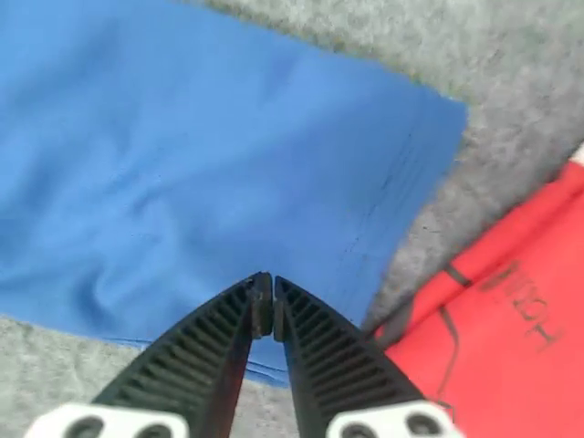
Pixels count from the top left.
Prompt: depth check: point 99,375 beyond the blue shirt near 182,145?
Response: Yes

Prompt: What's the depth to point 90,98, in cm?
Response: Point 90,98 sits about 15.8 cm away.

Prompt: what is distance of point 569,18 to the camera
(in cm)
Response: Depth: 15.0 cm.

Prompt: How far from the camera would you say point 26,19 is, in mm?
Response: Its depth is about 147 mm.

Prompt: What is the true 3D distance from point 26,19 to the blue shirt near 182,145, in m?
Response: Best guess: 0.069 m.

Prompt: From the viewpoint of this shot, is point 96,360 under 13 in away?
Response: Yes

